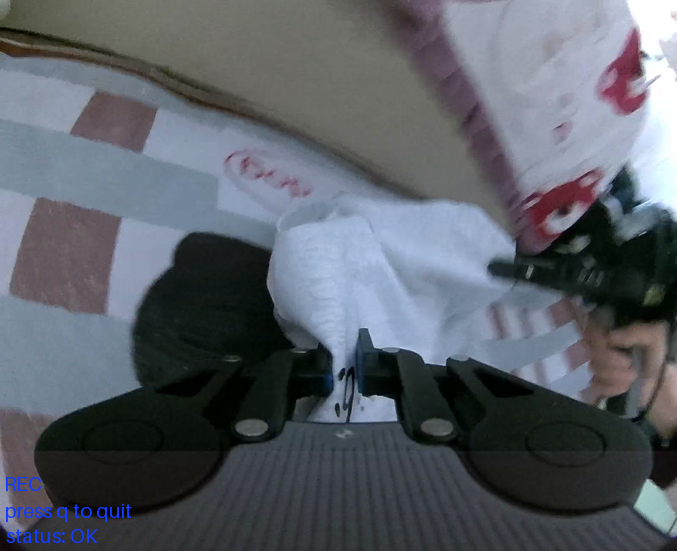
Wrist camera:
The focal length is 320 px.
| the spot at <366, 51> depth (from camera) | 11.0 in |
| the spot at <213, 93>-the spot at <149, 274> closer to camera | the spot at <149, 274> |
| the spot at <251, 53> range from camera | 10.2 in |
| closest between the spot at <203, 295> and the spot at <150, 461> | the spot at <150, 461> |
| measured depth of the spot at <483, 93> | 13.1 in |
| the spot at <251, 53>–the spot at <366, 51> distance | 4.7 in |
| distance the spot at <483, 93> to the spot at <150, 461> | 17.5 in |
